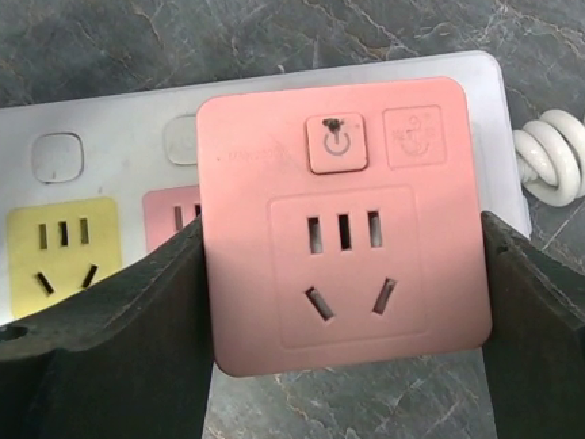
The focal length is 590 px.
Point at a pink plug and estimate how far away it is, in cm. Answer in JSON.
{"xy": [343, 291], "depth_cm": 12.2}
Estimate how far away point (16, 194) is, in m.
0.180
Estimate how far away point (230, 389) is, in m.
0.204
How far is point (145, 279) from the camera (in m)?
0.099
